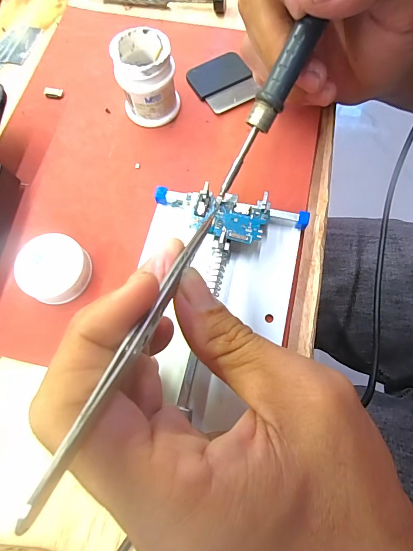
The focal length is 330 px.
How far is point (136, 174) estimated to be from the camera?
0.20 meters

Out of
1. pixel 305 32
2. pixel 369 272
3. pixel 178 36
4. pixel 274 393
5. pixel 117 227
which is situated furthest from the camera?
pixel 369 272

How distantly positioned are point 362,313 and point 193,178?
0.22 meters

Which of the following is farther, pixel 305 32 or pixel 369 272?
pixel 369 272

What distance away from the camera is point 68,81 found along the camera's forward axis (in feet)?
0.74

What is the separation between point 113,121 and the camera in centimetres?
21.4

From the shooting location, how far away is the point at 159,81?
18.5 centimetres

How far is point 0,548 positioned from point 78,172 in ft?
0.61

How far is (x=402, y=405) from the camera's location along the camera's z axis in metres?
0.31

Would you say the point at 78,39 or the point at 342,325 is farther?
the point at 342,325

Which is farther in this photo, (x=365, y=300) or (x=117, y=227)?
(x=365, y=300)

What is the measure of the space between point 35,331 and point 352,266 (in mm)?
265

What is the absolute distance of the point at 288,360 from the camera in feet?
0.34

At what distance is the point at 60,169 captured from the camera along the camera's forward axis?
0.20m

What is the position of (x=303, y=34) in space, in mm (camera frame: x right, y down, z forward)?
(40, -101, 140)

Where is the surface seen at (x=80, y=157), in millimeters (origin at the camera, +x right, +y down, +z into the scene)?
(-78, -73, 205)

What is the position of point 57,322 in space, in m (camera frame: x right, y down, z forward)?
(-0.076, 0.024, 0.171)

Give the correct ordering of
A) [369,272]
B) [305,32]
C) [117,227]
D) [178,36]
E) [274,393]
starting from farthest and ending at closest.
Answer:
[369,272]
[178,36]
[117,227]
[305,32]
[274,393]

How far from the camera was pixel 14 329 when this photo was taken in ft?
0.56

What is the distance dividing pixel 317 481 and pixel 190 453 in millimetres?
36

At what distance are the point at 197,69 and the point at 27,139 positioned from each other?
0.12 metres

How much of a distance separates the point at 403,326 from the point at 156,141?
27.6 cm

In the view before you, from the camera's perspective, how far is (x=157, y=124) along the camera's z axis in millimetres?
210
